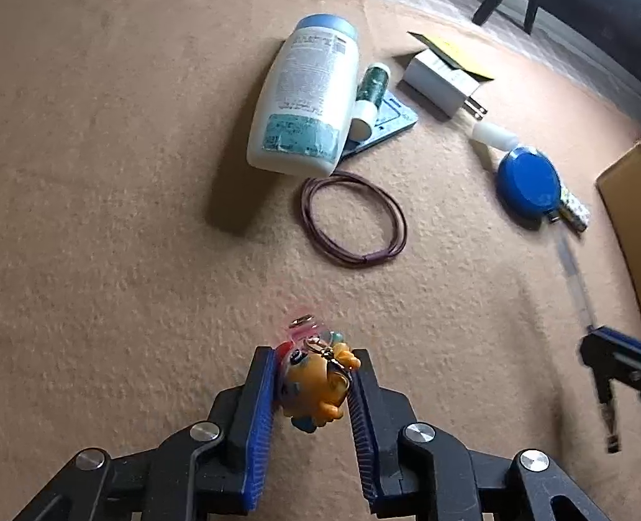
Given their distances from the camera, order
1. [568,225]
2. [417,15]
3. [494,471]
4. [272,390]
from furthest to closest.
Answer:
1. [417,15]
2. [568,225]
3. [272,390]
4. [494,471]

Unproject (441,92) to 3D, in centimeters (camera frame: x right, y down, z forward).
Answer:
(8.4, -11.5, 23.7)

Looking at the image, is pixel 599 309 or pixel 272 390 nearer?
pixel 272 390

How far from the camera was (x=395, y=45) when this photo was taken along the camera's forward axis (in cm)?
27.2

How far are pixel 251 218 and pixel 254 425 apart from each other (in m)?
0.106

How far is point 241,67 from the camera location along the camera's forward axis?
210 mm

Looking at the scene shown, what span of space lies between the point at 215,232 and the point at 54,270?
0.074 meters

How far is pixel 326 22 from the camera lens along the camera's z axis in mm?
210

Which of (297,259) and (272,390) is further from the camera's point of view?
(297,259)

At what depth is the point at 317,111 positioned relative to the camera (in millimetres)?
161

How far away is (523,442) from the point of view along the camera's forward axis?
6.38 inches

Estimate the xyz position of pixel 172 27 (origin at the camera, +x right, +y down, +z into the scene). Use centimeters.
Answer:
(-9.9, -15.8, 21.1)

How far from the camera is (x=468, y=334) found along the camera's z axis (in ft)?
0.584

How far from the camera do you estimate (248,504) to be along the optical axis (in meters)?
0.064

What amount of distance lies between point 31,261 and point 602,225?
1.287 feet

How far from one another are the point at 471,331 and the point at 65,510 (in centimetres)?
18.0

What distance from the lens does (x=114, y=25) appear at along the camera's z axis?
19.9 centimetres

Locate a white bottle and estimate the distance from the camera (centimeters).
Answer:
(302, 105), 16.0 centimeters

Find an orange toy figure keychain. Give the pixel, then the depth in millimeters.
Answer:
[315,382], 101 millimeters
